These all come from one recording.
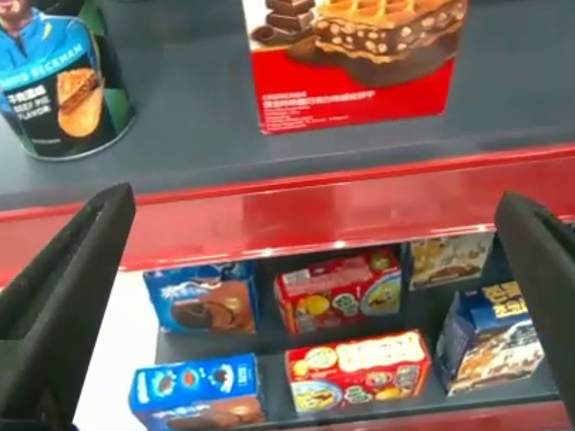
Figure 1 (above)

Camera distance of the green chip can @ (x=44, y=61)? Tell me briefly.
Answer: The depth is 20.5 centimetres.
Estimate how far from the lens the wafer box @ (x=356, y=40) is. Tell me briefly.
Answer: About 20.4 centimetres.
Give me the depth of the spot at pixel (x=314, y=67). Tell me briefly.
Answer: Estimated at 21.3 centimetres.
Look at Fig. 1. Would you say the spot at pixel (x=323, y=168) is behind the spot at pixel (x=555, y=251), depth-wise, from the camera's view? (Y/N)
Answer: Y
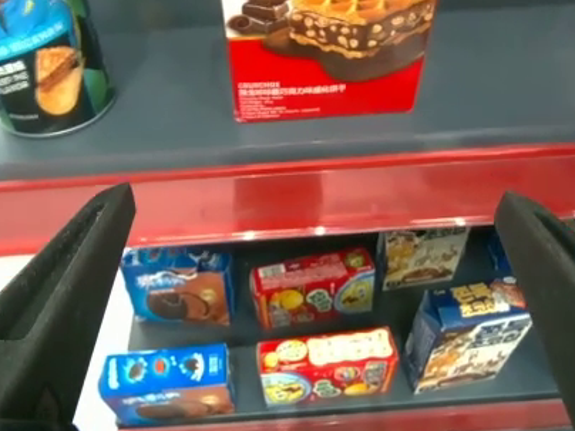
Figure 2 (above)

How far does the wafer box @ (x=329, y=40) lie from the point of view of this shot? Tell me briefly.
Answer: It's 21.5 centimetres away.
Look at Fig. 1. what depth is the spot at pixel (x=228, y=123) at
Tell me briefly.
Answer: I'd say 25.1 centimetres.
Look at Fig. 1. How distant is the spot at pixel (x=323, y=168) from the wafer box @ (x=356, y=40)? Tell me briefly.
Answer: About 5.9 centimetres.
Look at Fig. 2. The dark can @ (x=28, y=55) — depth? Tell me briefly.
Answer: It's 21.5 centimetres away.
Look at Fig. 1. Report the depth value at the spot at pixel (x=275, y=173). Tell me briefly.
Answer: Estimated at 22.7 centimetres.
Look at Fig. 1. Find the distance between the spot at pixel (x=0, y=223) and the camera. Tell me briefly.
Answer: Maybe 21.9 centimetres.
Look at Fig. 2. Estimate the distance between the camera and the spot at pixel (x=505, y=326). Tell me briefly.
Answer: About 44.4 centimetres from the camera.
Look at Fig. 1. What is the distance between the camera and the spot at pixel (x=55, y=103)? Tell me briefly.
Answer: That's 21.8 centimetres.
